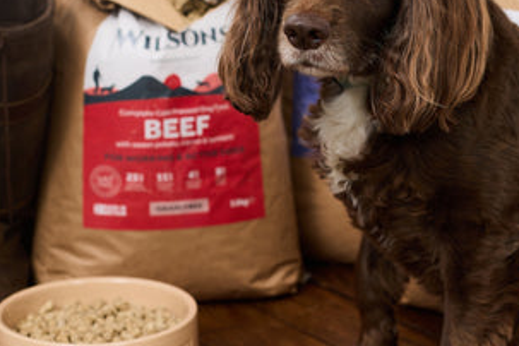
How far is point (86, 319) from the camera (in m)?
1.606
